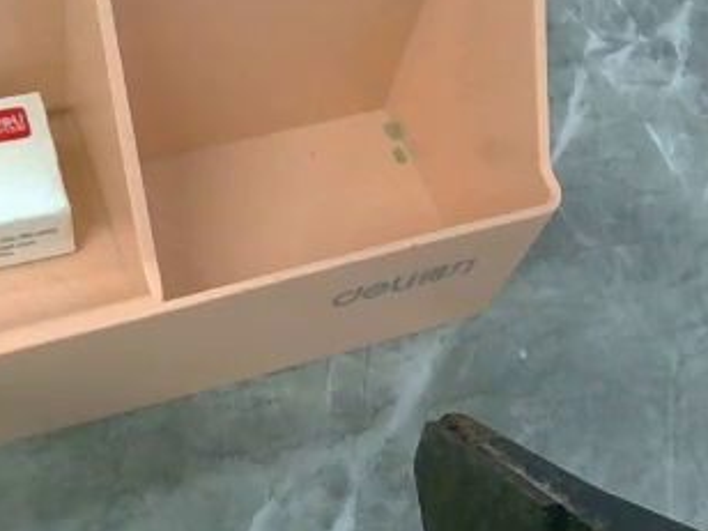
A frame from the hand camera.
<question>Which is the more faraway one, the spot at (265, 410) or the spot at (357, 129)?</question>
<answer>Of the spot at (265, 410) and the spot at (357, 129), the one sitting further away is the spot at (357, 129).</answer>
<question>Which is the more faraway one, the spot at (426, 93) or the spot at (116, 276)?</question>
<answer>Of the spot at (426, 93) and the spot at (116, 276), the one sitting further away is the spot at (426, 93).</answer>
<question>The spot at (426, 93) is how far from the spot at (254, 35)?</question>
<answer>The actual distance between the spot at (254, 35) and the spot at (426, 93) is close to 4.5cm.</answer>
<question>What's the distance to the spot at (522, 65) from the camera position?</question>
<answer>The spot at (522, 65) has a depth from the camera of 20.8cm.</answer>
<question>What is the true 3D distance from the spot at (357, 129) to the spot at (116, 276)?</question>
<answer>The distance from the spot at (357, 129) to the spot at (116, 276) is 8.7cm.</answer>
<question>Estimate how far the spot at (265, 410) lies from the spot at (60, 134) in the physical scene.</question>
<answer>The spot at (60, 134) and the spot at (265, 410) are 7.3cm apart.</answer>
